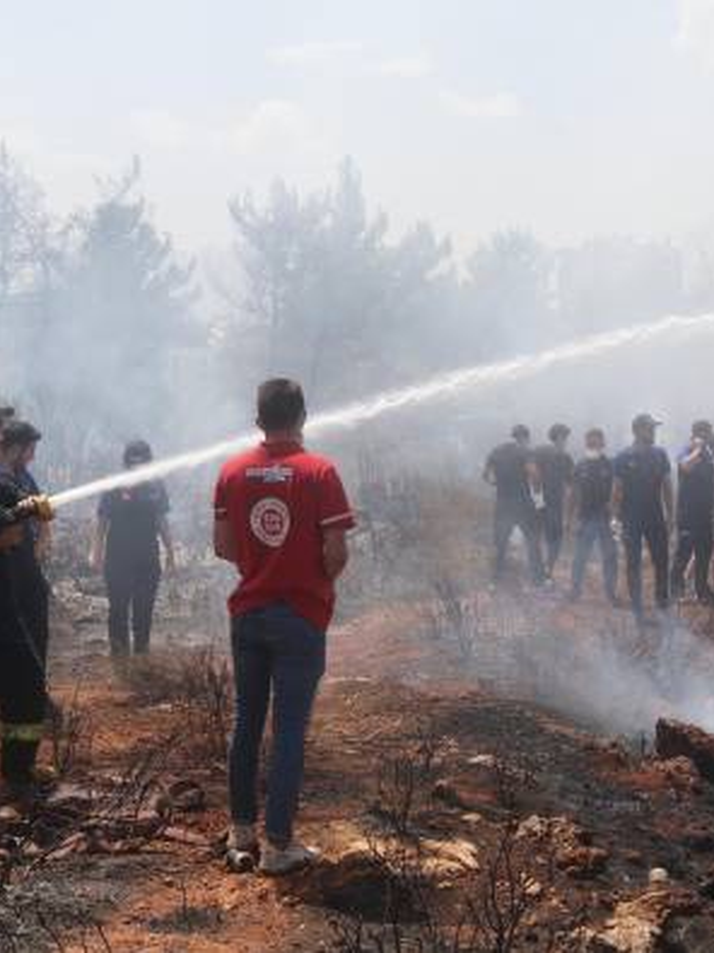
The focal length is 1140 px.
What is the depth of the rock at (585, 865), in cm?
445.7
